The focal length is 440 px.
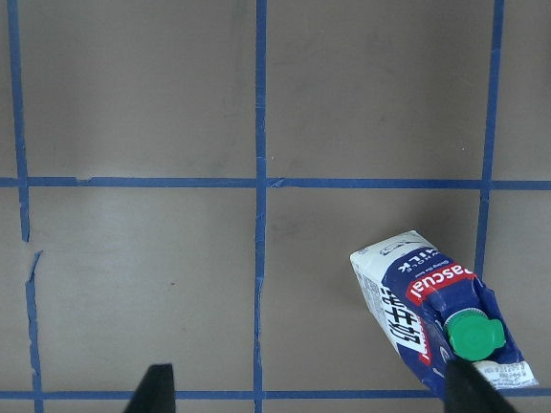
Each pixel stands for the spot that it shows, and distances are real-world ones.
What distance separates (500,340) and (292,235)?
0.231 metres

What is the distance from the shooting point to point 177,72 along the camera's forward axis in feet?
1.457

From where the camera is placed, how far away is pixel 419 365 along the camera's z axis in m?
0.344

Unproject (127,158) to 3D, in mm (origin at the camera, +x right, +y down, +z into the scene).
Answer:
(-152, -50, 456)

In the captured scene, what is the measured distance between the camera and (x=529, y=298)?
0.489 m

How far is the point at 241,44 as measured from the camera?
441 mm

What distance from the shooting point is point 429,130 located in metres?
0.459

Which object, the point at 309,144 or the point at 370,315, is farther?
the point at 370,315

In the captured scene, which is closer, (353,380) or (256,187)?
(256,187)

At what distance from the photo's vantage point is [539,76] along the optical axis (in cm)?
45.3

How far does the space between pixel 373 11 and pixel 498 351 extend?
32.9cm

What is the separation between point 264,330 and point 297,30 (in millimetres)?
318

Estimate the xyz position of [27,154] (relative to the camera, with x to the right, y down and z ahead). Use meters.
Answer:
(-0.254, -0.053, 0.452)

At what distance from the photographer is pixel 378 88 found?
45.1 cm

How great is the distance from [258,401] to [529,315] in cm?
31.9

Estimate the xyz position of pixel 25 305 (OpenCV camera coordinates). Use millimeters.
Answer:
(-270, 107, 476)

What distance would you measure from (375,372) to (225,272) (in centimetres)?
20.4

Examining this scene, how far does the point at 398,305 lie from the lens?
359 mm

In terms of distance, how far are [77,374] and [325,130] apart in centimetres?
38.1

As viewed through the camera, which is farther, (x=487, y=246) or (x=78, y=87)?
(x=487, y=246)

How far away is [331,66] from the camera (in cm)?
44.7
